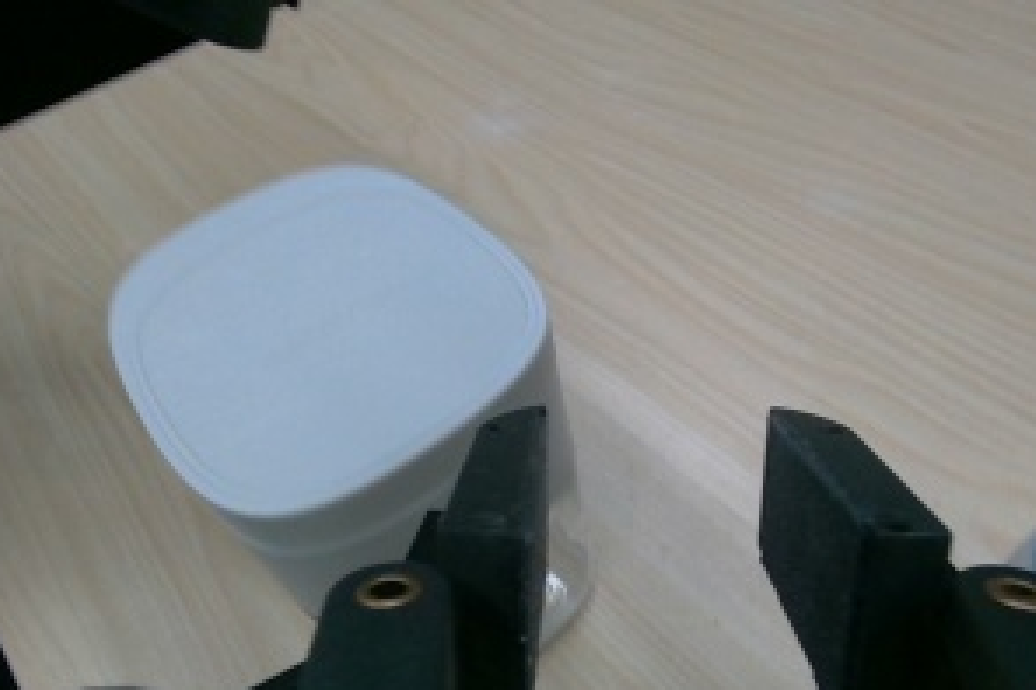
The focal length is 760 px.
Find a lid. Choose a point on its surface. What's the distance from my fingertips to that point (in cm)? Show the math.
Where the fingertips would meet: at (650, 464), depth ≈ 11.2 cm
Lid: at (327, 323), depth ≈ 14.3 cm
Ahead = object depth − fingertip depth = 14.3 − 11.2 = 3.1 cm
Right of the fingertips ≈ -5.8 cm
Down from the fingertips ≈ -2.4 cm
Straight-line distance = √(ahead² + right² + down²) = √(3.1² + (-5.8)² + (-2.4)²) = 7.0 cm
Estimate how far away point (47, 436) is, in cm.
28.2
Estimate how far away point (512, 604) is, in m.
0.073
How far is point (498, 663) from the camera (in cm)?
7.5
